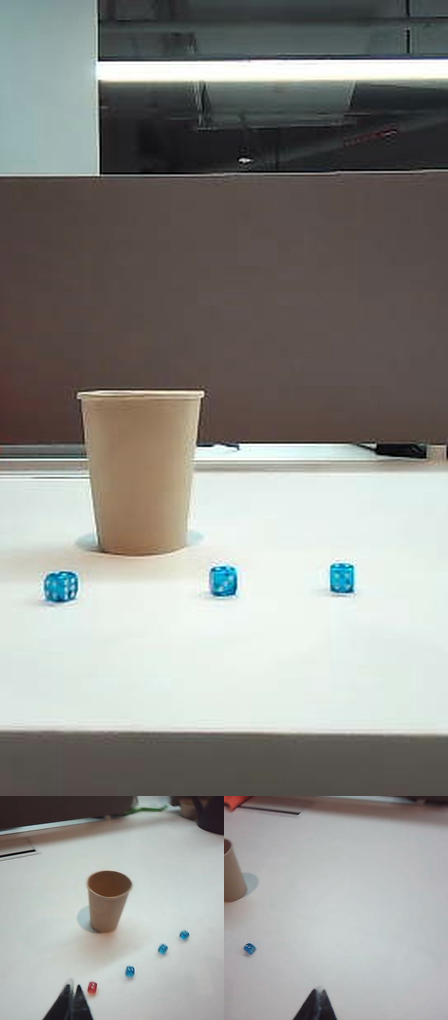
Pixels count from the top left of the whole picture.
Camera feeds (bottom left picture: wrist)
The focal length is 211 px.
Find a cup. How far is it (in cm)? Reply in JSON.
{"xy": [109, 900], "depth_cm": 31.0}
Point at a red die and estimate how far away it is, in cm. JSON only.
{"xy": [93, 987], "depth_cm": 28.7}
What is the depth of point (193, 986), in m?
0.31
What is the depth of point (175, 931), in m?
0.39
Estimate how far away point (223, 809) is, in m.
0.72
